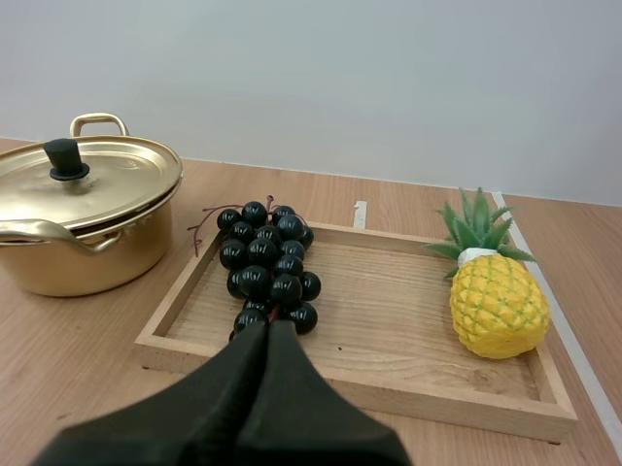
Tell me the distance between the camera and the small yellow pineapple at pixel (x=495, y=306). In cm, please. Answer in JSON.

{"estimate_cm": 22.4}

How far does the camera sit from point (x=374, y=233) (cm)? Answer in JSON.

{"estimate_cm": 34.1}

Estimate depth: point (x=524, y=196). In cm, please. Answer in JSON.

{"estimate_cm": 46.2}

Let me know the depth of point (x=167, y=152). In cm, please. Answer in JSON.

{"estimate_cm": 34.6}

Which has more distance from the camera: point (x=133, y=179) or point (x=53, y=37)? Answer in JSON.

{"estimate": "point (x=53, y=37)"}

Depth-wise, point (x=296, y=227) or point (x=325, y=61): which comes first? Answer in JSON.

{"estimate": "point (x=296, y=227)"}

